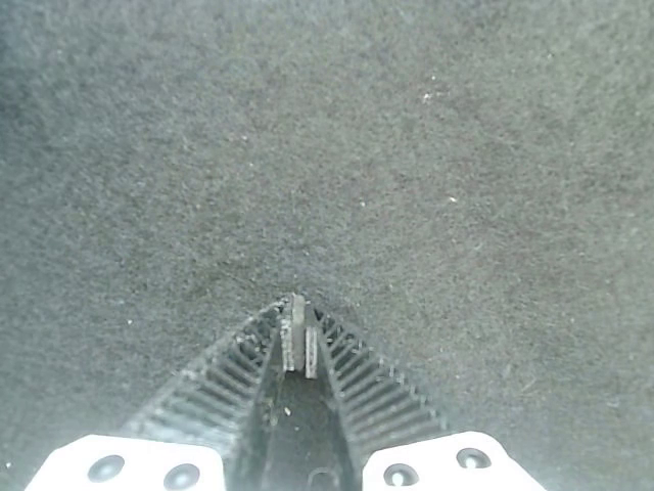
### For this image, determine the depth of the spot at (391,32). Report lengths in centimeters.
11

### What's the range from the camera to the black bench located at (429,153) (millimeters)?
118

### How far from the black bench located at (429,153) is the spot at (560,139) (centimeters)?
3

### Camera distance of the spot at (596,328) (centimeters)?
13

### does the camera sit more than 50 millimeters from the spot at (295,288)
yes

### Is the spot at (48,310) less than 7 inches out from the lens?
yes

